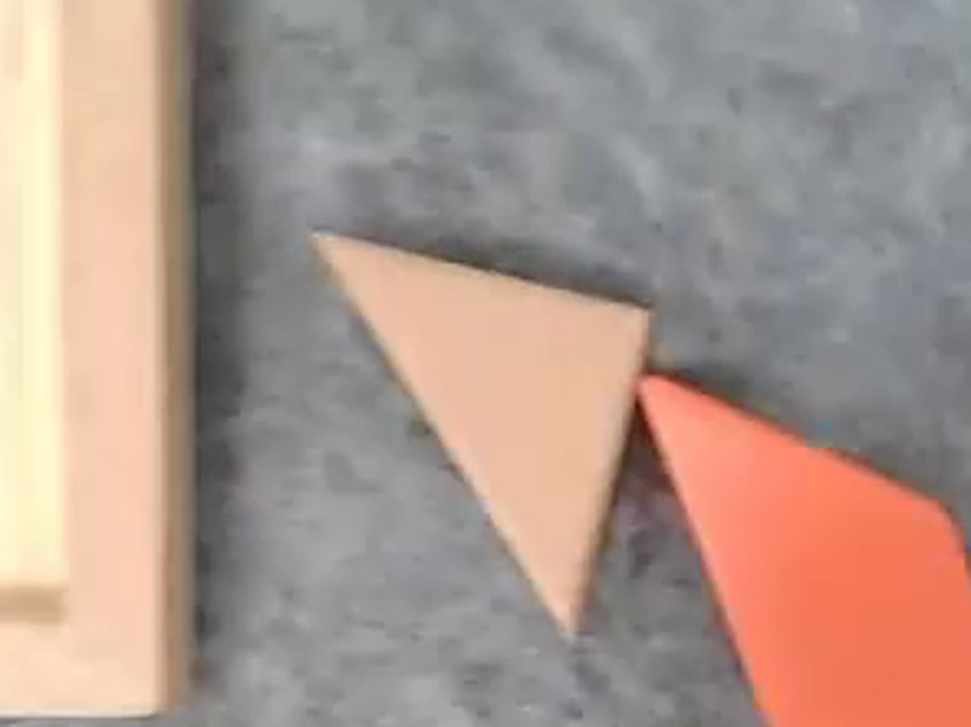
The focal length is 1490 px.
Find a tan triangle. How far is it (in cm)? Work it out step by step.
Pixel: (511, 393)
Edge pixels: (441, 438), (640, 310)
Size in pixels = √((640 − 441)² + (438 − 310)²) = 237 px
Real size ≈ 2.4 cm
Depth = focal length × real size ÷ size in pixels = 1490 × 2.4 ÷ 237 = 15.1 cm
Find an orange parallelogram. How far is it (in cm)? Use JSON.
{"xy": [867, 633], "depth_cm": 16.0}
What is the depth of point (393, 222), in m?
0.157
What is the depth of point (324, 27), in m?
0.154
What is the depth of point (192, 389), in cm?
15.8
